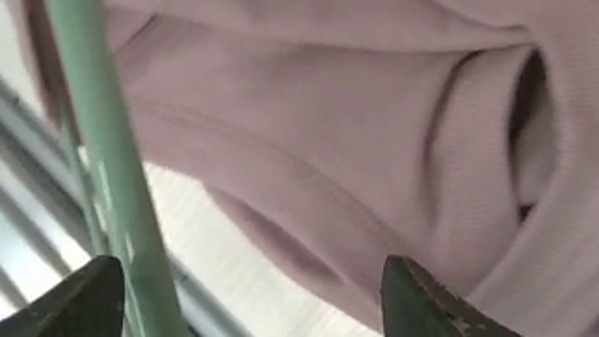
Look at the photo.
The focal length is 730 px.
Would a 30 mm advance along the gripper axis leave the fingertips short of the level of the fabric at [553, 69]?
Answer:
Yep
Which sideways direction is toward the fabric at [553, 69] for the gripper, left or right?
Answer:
right
